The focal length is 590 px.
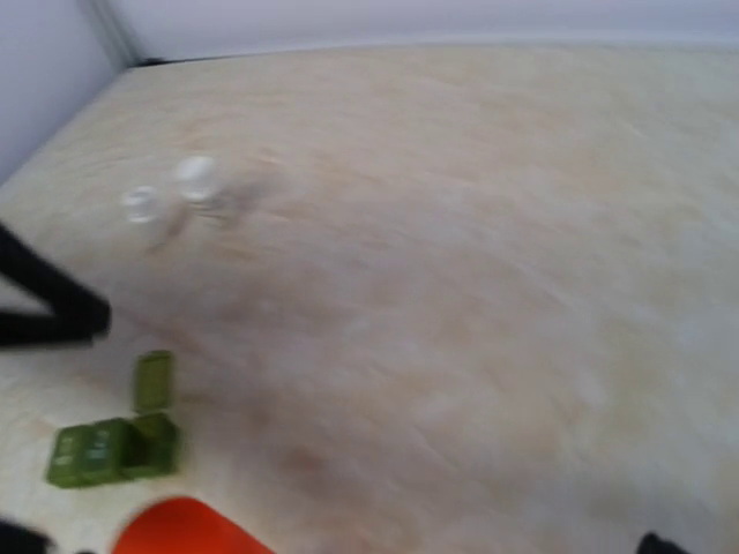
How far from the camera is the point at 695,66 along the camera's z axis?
457 mm

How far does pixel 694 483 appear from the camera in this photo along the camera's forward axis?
247 mm

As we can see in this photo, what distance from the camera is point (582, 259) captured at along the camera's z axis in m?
0.357

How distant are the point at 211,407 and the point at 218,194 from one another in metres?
0.187

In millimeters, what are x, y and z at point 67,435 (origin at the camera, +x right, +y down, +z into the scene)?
(-194, 104, 355)

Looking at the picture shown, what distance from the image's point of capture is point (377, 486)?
298 mm

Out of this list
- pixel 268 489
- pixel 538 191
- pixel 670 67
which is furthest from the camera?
pixel 670 67

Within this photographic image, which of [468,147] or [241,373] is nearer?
[241,373]

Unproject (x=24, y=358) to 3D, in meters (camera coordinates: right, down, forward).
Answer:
(-0.293, 0.070, 0.464)

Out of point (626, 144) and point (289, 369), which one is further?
point (626, 144)

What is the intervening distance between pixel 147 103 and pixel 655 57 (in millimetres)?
622

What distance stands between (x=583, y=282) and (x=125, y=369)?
32.5 centimetres

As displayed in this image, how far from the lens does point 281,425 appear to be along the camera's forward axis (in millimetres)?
343

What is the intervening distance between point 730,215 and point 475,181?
0.183 m

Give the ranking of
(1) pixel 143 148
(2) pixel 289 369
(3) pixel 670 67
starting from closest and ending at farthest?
(2) pixel 289 369 → (3) pixel 670 67 → (1) pixel 143 148

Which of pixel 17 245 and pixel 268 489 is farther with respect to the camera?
pixel 268 489

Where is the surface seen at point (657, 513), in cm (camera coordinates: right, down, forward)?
(13.5, 10.9, 24.4)

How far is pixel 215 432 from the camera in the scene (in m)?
0.354

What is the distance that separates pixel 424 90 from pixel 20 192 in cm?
53.6

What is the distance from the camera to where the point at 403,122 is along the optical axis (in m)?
0.522

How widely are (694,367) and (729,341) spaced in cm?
2.7

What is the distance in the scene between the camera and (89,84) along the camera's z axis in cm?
89.1

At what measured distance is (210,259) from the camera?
47.2cm
